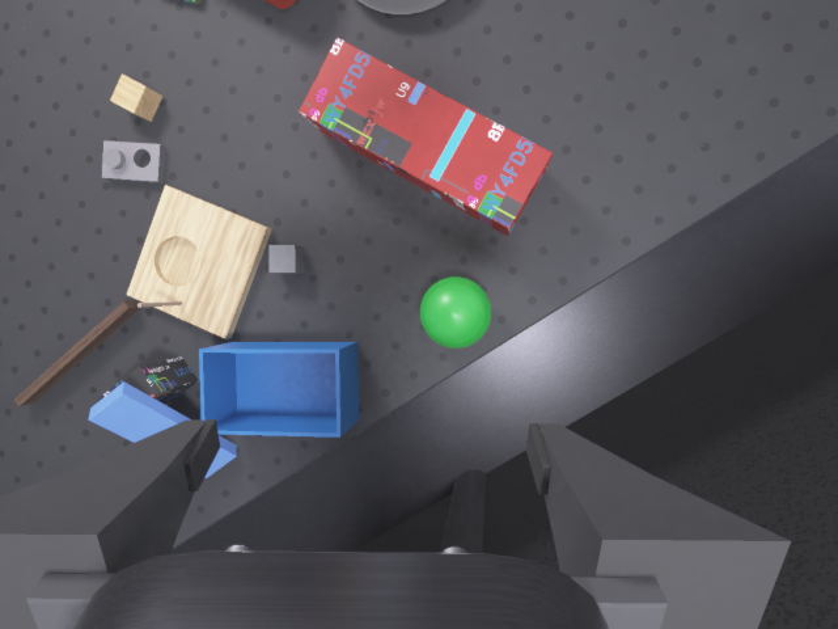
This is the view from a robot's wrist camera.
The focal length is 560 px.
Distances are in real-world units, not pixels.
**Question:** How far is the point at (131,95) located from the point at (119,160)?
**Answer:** Around 6.7 centimetres

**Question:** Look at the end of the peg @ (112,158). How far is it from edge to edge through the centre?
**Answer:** Around 1.9 centimetres

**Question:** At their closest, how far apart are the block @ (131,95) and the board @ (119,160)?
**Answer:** Around 2.5 centimetres

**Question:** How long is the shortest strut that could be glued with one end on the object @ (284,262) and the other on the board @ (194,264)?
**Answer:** Around 1.4 centimetres

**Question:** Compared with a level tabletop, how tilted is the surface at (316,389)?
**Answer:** Around 0 degrees

